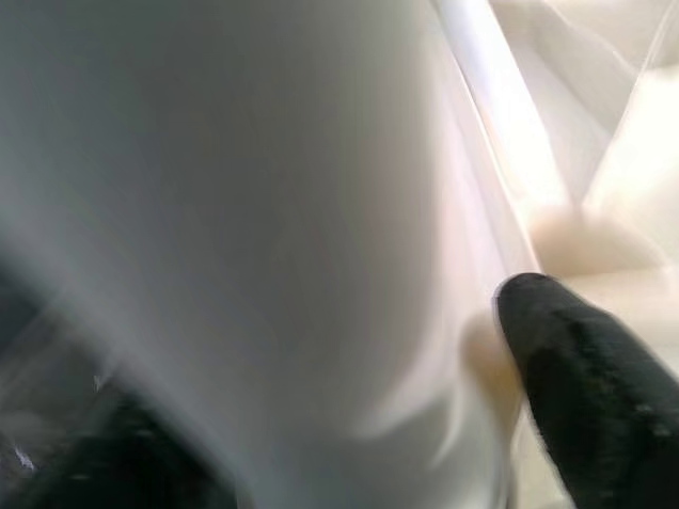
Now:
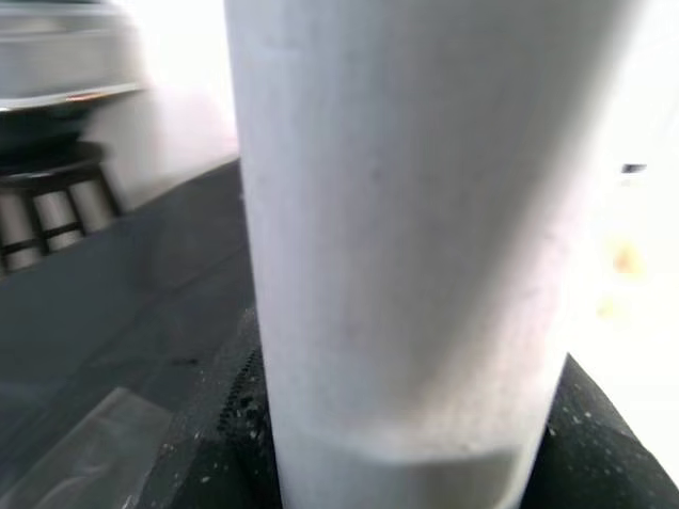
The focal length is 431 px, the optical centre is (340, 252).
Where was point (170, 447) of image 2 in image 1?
on the gripper
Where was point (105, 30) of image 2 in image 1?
out of view
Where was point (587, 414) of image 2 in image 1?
moved
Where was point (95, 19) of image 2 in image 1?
out of view
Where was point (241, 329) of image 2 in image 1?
on the gripper
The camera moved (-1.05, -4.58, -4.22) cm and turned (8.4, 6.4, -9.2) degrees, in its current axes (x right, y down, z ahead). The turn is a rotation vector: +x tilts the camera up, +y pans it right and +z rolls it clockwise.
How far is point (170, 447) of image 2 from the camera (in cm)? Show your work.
In image 1: it moves with the camera, so can't triangulate
Depth by eye ≈ 5.9 cm
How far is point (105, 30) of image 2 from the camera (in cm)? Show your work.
In image 1: out of view, so can't triangulate
Depth by eye ≈ 84.6 cm
